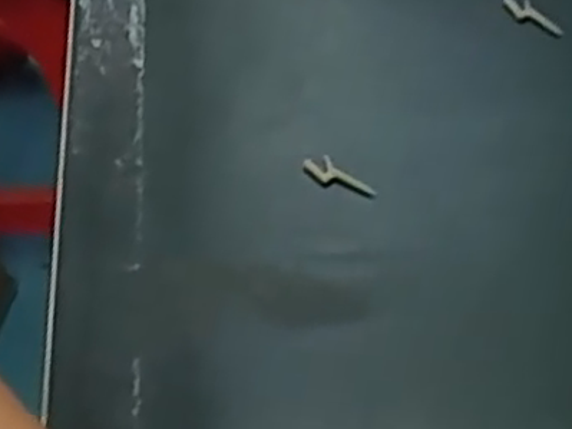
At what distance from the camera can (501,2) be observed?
15.30 inches

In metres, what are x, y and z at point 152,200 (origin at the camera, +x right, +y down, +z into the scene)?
(-0.049, -0.005, 0.348)

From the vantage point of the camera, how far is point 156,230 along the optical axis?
338 millimetres

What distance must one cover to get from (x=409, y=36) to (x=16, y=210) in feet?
2.64

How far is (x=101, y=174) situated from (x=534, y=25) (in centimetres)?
18.4

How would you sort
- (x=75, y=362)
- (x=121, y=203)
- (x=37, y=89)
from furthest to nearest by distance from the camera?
1. (x=37, y=89)
2. (x=121, y=203)
3. (x=75, y=362)

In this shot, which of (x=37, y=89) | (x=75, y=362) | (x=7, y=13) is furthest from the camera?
(x=37, y=89)

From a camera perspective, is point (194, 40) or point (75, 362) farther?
point (194, 40)

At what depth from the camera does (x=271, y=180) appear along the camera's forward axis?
0.35 meters

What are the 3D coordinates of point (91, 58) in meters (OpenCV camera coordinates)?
(-0.079, -0.064, 0.391)

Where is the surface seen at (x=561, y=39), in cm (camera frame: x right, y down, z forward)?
(11.3, -7.2, 38.0)

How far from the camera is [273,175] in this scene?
34.9 cm

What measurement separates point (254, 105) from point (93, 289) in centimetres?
10.3

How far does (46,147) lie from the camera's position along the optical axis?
1410 mm

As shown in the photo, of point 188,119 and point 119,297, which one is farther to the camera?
point 188,119

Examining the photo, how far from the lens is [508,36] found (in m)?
0.38

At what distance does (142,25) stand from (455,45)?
131 mm

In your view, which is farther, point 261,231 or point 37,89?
point 37,89

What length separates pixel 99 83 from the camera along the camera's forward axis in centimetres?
37.9

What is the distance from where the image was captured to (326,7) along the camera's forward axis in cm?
40.4

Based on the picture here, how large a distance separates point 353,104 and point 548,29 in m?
0.09

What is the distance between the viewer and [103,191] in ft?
1.14

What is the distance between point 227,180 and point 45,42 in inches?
26.79
